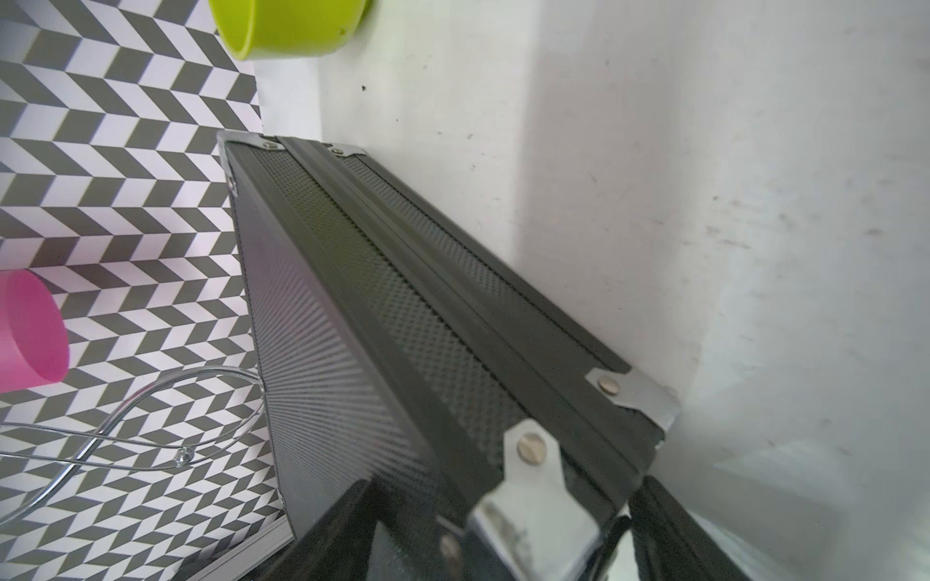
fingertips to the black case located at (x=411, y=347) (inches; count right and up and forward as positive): (-0.8, +1.6, +0.2)
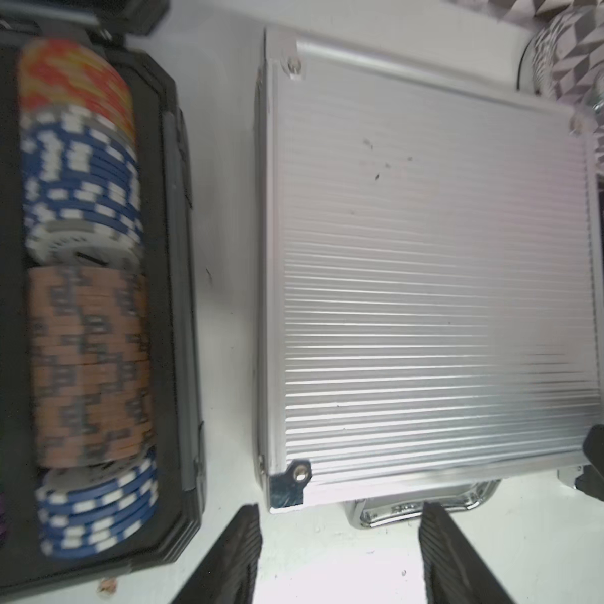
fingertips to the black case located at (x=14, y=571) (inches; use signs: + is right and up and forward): (-4.2, -1.9, +0.3)
